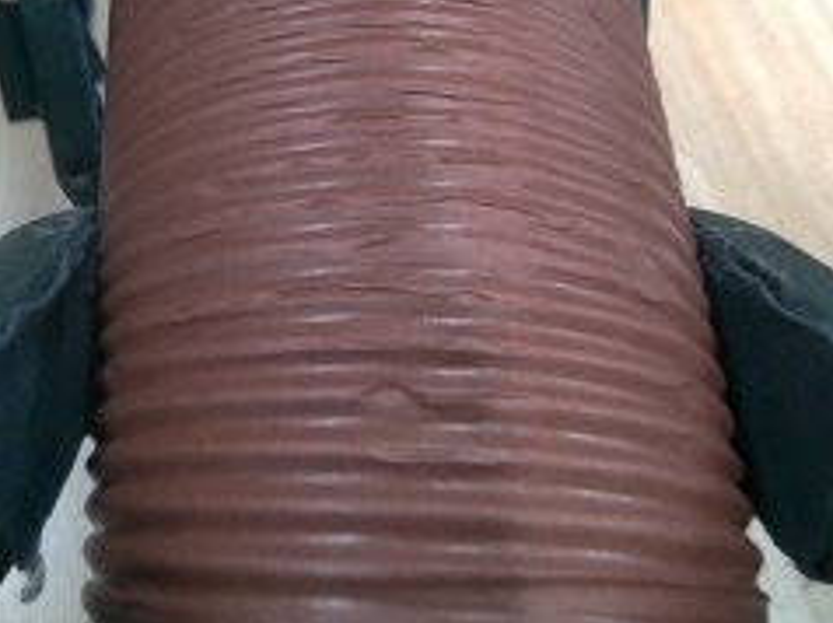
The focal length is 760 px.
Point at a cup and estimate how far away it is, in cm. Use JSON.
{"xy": [400, 229], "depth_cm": 6.4}
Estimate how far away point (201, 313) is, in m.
0.067
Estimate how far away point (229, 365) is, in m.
0.064
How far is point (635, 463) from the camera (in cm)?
6.1
